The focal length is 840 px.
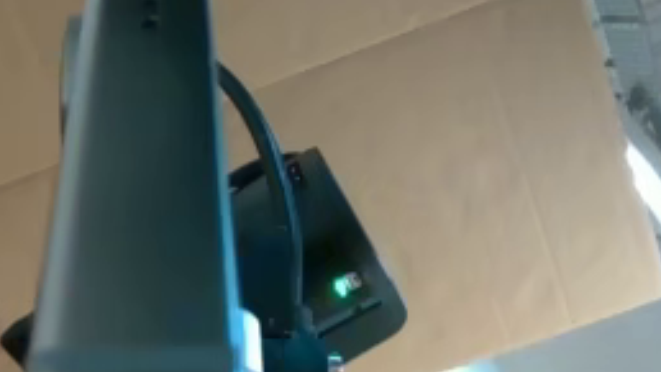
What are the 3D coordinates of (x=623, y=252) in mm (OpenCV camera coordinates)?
(335, 77, 1064)

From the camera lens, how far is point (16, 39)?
0.901 m

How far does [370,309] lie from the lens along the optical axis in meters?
0.277

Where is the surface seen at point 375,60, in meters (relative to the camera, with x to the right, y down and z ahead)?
(0.046, -0.143, 0.966)

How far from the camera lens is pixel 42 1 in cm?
89.5

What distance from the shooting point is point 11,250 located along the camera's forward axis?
968 millimetres

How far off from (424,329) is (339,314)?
797mm

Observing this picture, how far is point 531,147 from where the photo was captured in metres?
1.019

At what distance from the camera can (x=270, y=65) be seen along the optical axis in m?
0.949

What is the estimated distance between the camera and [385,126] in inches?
38.83

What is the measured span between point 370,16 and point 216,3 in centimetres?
17.3

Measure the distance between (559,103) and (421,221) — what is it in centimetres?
20.5

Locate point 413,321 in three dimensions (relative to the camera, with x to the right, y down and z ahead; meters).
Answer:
(0.093, 0.162, 1.046)

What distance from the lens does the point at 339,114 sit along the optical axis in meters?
0.975

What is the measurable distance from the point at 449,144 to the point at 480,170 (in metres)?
0.048

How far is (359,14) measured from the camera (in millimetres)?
951
